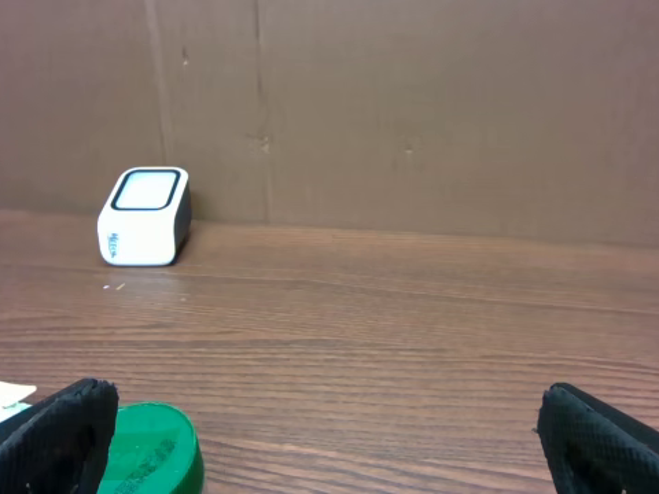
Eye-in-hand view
Give the 3D distance separating the surface at [95, 472] and the jar lid at [148, 446]. Use meters. Leave out the unit. -> 0.132
Give the 3D distance separating the surface at [238, 131] and the scanner at [144, 217]. Use meters. Leave out the unit. -> 0.174
Give the 3D distance separating the surface at [460, 118] and the surface at [213, 292]. Use meters. Leave out the unit. -> 0.364
Give the 3D distance separating the surface at [228, 45] and the surface at [159, 56]. Use meters. Leave out the unit. -> 0.095
Of the jar lid at [148, 446] and the scanner at [144, 217], which has the smaller depth? -> jar lid
Check if the surface at [95, 472] is closer to camera than the surface at [238, 131]. -> yes
Now determine: the surface at [532, 165] or the surface at [213, 292], which is farther from the camera? -> surface at [532, 165]
Estimate the camera's range to the surface at [228, 45]. Use meters. Leave out the unit. -> 0.554
